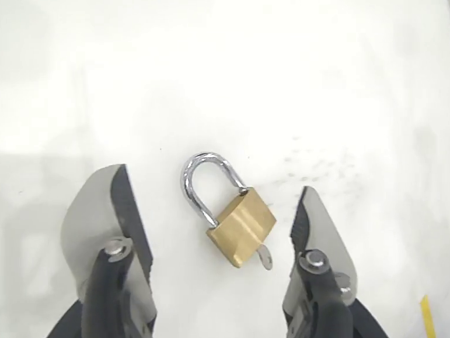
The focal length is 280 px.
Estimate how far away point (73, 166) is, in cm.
14.4
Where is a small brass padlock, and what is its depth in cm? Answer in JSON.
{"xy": [241, 229], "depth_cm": 18.4}
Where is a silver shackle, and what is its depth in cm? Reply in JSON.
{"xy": [186, 178], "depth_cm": 17.4}
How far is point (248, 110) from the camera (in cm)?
19.9
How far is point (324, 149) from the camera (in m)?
0.241
